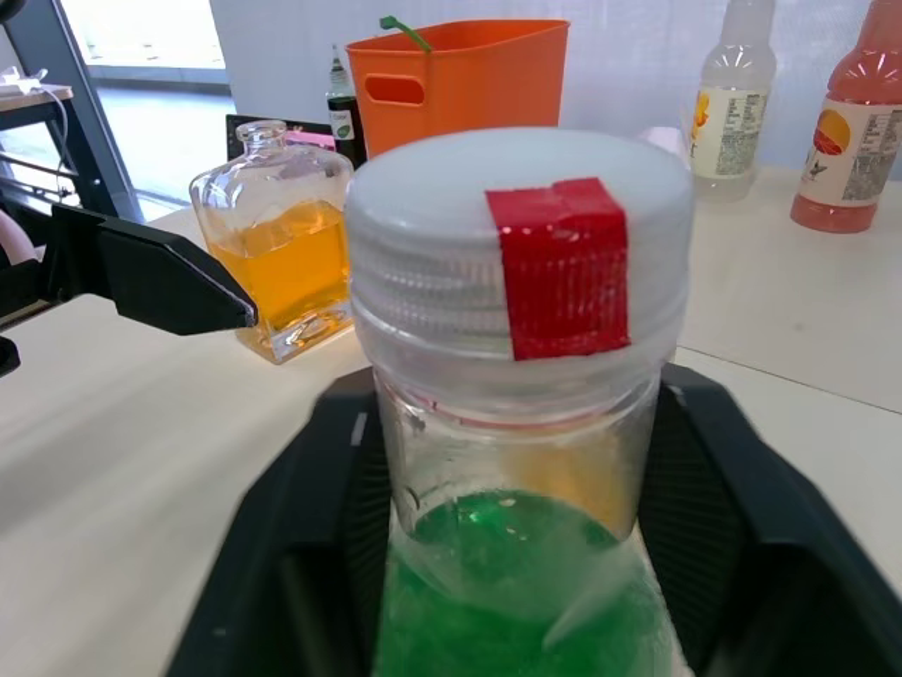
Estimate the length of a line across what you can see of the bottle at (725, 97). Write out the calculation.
True span: about 6.3 cm
Opposite edges: (699, 92), (765, 105)
Apparent span = sqrt((765 - 699)^2 + (105 - 92)^2) = 67 px
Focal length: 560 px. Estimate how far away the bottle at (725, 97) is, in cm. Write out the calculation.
Depth = focal length * true span / apparent span = 560 * 6.3 / 67 = 52.7 cm
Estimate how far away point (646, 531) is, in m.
0.079
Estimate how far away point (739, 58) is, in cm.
49.1
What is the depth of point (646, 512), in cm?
7.9
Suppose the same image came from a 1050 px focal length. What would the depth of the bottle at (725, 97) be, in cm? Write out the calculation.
Depth = focal length * true span / apparent span = 1050 * 6.3 / 67 = 98.7 cm
